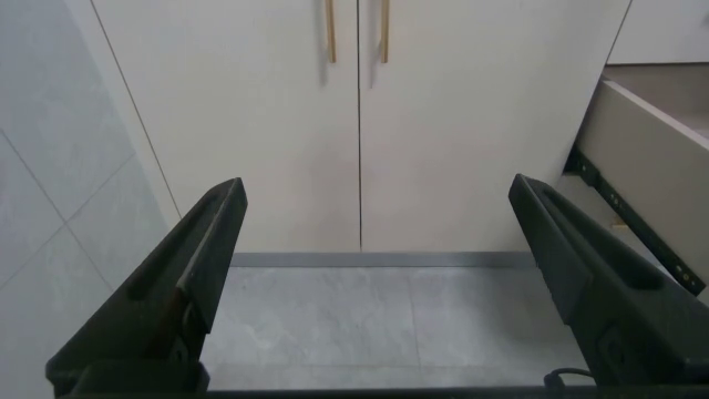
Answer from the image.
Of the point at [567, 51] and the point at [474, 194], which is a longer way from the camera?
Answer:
The point at [474, 194]
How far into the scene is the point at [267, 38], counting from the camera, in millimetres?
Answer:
Around 563 mm
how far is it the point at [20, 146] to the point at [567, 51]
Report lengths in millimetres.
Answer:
Around 803 mm
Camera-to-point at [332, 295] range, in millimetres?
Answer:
Around 913 mm
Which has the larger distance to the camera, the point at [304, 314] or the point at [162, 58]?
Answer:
The point at [304, 314]
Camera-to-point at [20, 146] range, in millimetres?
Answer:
Around 467 mm
